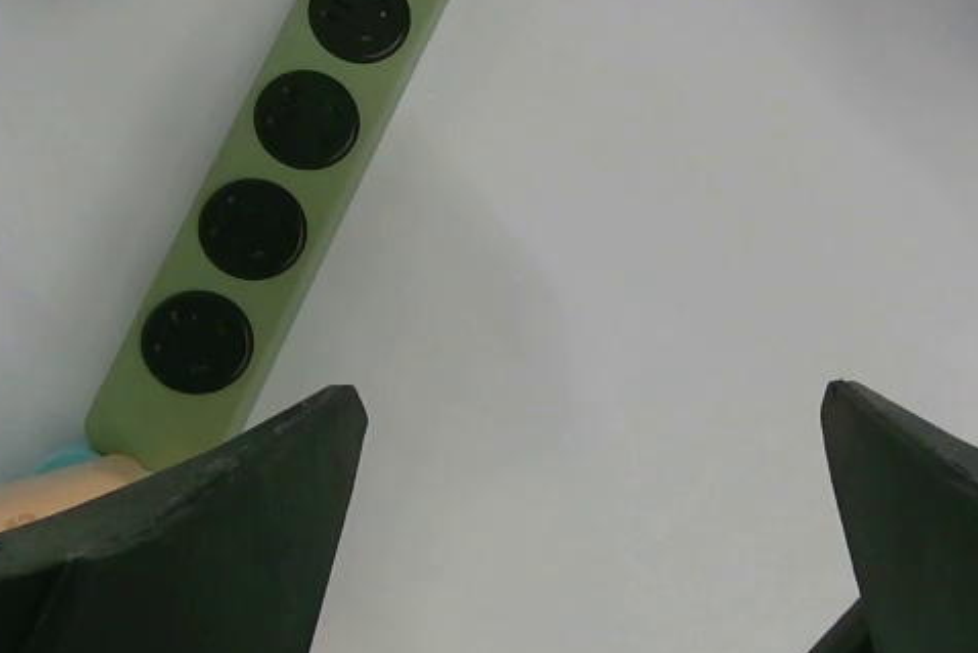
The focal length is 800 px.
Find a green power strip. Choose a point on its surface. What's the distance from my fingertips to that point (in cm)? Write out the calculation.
Where the fingertips would meet: at (588, 404), depth ≈ 14.9 cm
Green power strip: at (207, 334), depth ≈ 28.8 cm
Forward = object depth - fingertip depth = 28.8 - 14.9 = 13.9 cm
Right of the fingertips ≈ -13.9 cm
Down from the fingertips ≈ -0.9 cm
Total distance = √(forward² + right² + down²) = √(13.9² + (-13.9)² + (-0.9)²) = 19.7 cm
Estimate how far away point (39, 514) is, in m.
0.220
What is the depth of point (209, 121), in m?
0.312
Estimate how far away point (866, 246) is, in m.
0.380
